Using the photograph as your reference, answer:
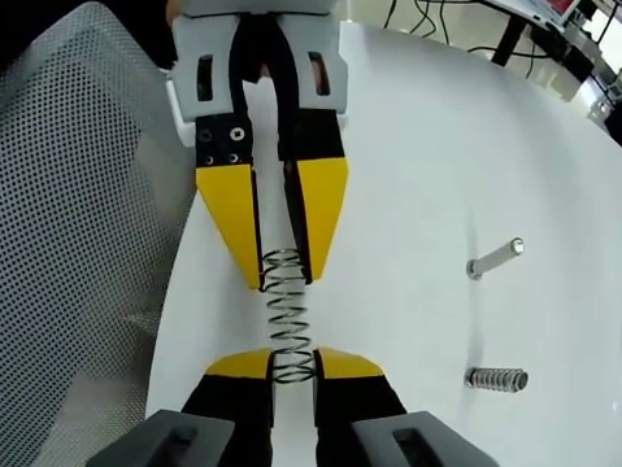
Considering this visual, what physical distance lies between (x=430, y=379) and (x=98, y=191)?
272 mm

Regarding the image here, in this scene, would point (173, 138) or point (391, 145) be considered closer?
point (173, 138)

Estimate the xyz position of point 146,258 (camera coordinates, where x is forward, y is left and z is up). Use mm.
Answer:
(198, 136, -22)

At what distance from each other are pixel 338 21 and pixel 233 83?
70 millimetres

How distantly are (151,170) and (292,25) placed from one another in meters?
0.16

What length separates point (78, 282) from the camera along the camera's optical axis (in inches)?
5.43

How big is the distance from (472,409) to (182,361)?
0.22 metres

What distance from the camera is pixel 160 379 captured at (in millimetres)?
152

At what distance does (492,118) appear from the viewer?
0.28 metres

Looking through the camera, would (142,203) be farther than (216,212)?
Yes

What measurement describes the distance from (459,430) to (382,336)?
10.8 cm

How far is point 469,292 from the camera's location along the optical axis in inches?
7.48

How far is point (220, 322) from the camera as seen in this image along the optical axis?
17.2 cm

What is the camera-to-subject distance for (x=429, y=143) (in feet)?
0.80

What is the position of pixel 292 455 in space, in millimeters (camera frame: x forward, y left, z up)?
(139, 8, -149)

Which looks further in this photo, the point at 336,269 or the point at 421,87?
the point at 421,87

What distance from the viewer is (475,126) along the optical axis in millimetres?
264

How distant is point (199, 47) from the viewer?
0.314 ft

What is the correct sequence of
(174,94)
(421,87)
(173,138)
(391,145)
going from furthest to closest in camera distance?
(421,87)
(391,145)
(173,138)
(174,94)

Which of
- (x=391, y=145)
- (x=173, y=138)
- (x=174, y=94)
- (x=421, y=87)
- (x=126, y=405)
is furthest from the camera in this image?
(x=421, y=87)

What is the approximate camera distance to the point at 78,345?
0.13m

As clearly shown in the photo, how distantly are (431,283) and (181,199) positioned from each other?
0.739 feet

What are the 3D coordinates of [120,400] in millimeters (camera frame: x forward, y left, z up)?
(150, 149, -137)
